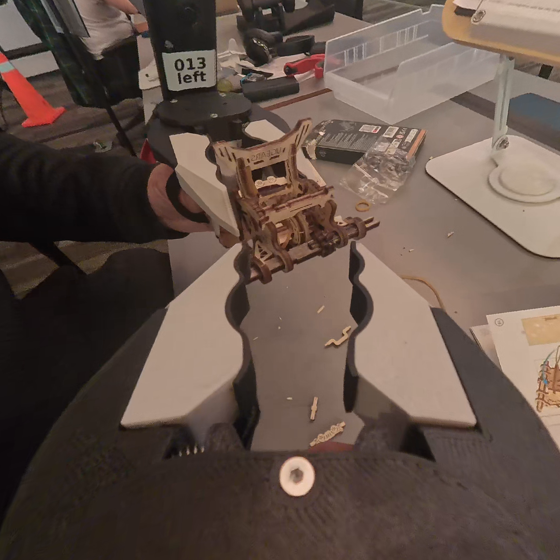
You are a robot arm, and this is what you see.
How far off is the point at (462, 316) from whoever took this picture (cm)? Roughly is fine.
Answer:
28 cm
the point at (531, 295) further than 10 cm from cam
Answer:
Yes
distance camera the point at (184, 549)
Report lengths in cm. Roughly is fine.
Answer:
4 cm
Is the point at (306, 343) less than 20 cm out from the lens?
Answer:
No
distance camera the point at (520, 66)
Report lengths in cm. Roughly is fine.
Answer:
190 cm
between the point at (255, 141) and the point at (4, 115) which is further from camera
Answer:
The point at (4, 115)
